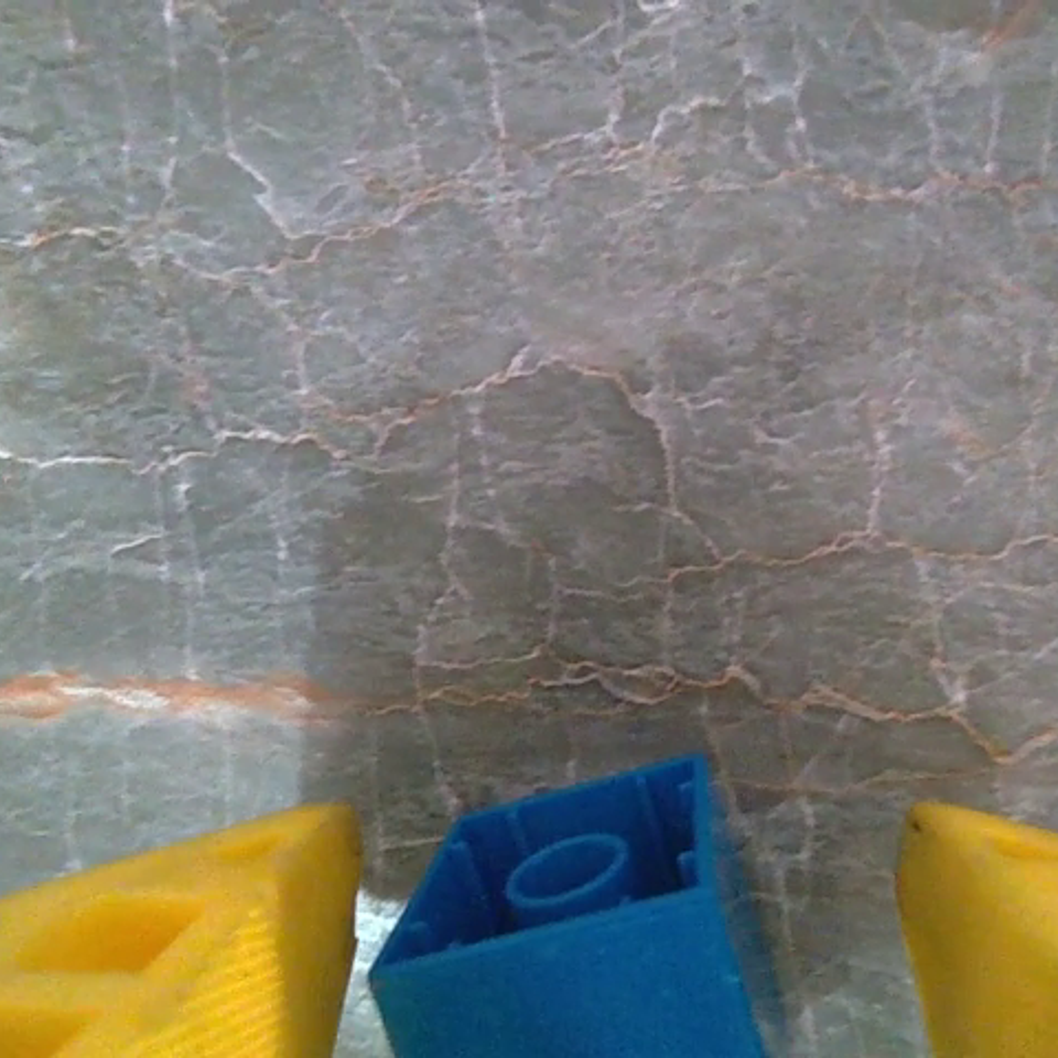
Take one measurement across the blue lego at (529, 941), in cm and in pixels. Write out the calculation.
True span ≈ 3.2 cm
Edge pixels: (371, 970), (725, 907)
Apparent span = √((725 - 371)² + (970 - 907)²) = 360 px
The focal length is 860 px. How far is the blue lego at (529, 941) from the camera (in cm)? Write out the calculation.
Distance from the camera = focal length · true span / apparent span = 860 · 3.2 / 360 = 7.6 cm
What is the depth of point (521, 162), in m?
0.097
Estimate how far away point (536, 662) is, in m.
0.103
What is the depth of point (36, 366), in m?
0.103
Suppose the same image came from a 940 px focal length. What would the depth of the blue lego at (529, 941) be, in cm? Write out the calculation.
Distance from the camera = focal length · true span / apparent span = 940 · 3.2 / 360 = 8.4 cm
